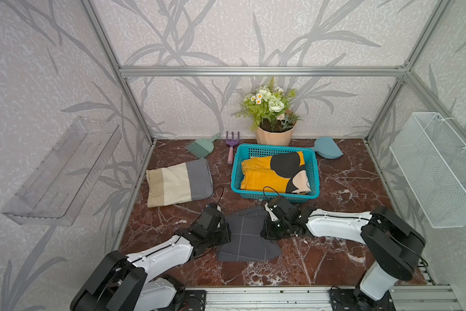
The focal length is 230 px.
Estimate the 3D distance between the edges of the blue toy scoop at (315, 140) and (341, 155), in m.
0.154
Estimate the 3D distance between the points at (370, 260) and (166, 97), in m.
1.087
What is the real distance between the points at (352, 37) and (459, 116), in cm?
45.6
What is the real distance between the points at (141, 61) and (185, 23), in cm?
24.9
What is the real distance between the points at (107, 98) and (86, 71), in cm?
13.6
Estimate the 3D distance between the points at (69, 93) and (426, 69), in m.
1.265
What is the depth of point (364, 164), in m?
1.140
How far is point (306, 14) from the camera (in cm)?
82.4
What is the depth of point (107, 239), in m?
0.916
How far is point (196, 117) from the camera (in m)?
1.174
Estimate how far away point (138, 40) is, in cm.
88.3
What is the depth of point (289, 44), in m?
0.908
